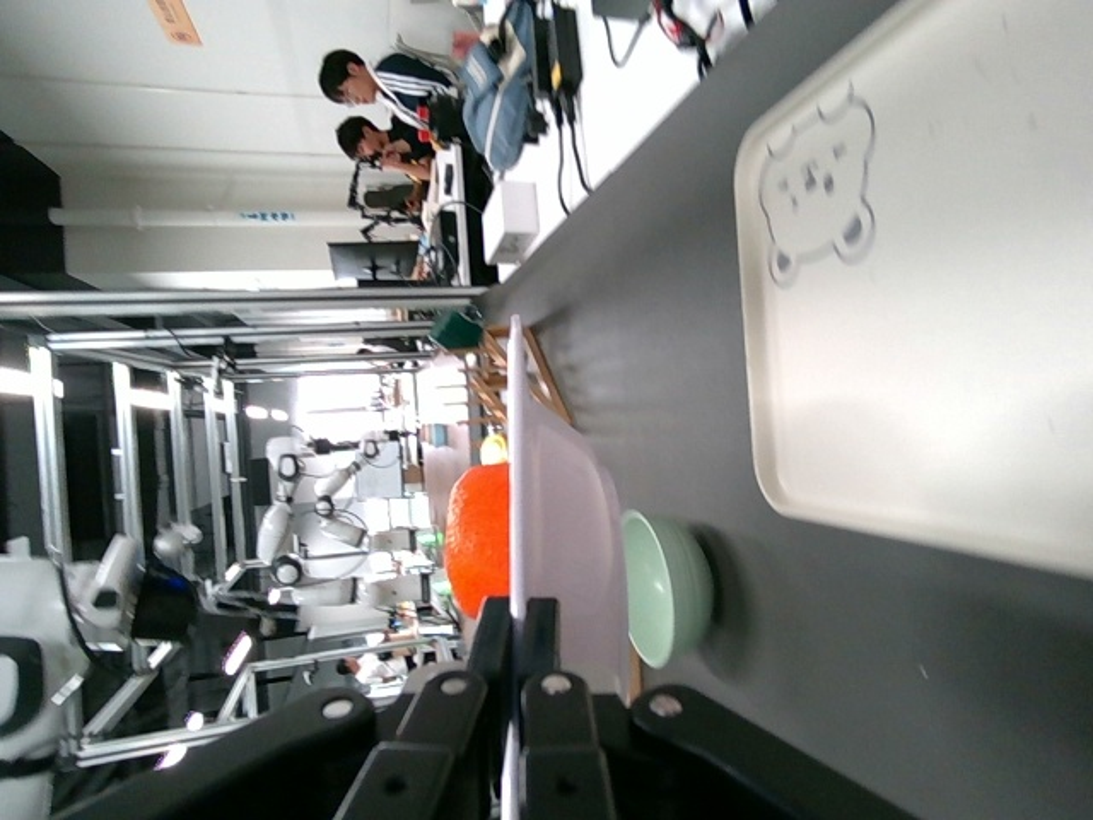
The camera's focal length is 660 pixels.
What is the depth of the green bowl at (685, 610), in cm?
53.9
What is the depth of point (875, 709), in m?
0.391
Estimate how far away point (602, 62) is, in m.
0.806
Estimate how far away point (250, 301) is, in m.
1.336
